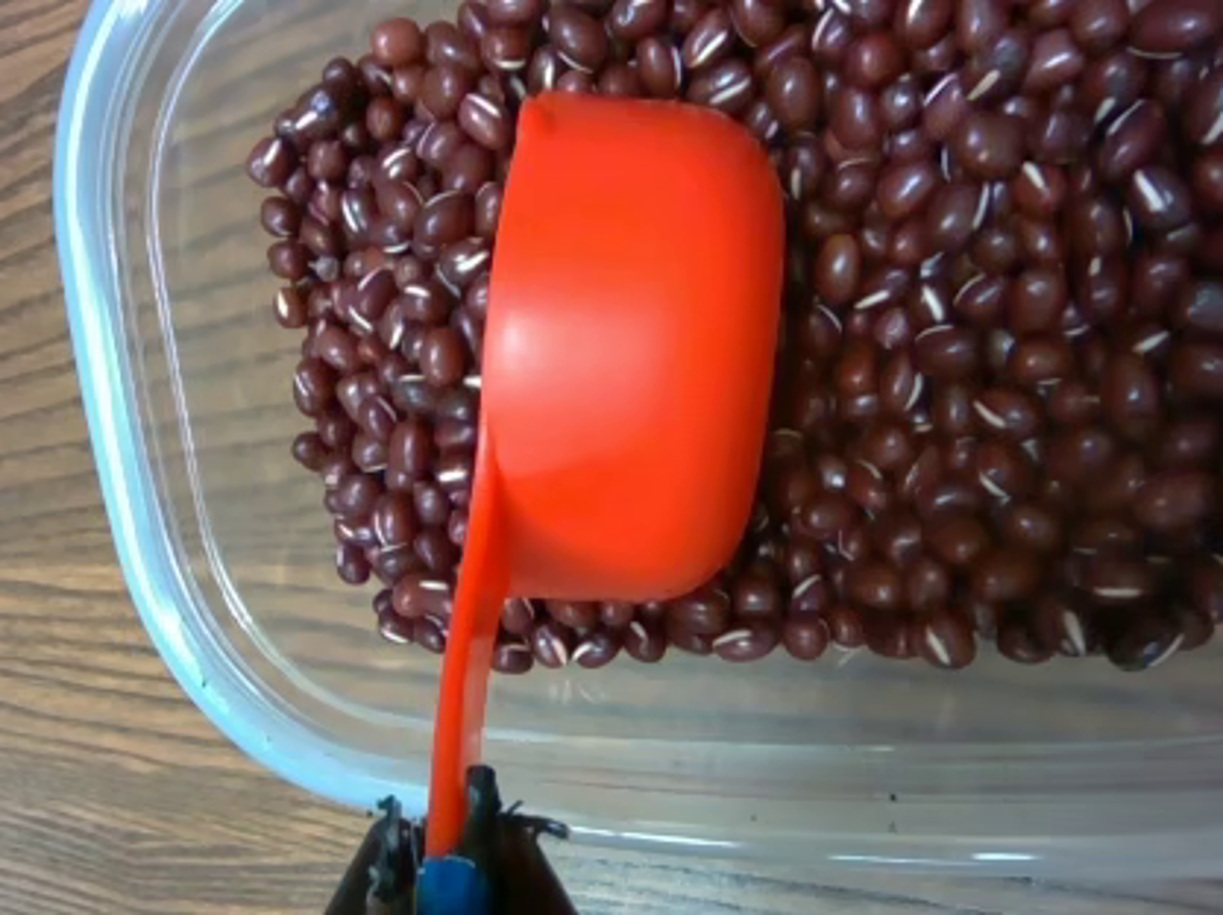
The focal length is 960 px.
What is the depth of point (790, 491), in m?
0.12
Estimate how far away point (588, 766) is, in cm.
19.0
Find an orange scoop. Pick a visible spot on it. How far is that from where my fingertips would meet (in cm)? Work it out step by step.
Where the fingertips would meet: at (477, 874), depth ≈ 9.5 cm
Orange scoop: at (640, 253), depth ≈ 9.9 cm
Ahead = object depth - fingertip depth = 9.9 - 9.5 = 0.4 cm
Right of the fingertips ≈ 1.7 cm
Down from the fingertips ≈ -6.3 cm
Distance = √(ahead² + right² + down²) = √(0.4² + 1.7² + (-6.3)²) = 6.5 cm
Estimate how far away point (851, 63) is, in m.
0.11
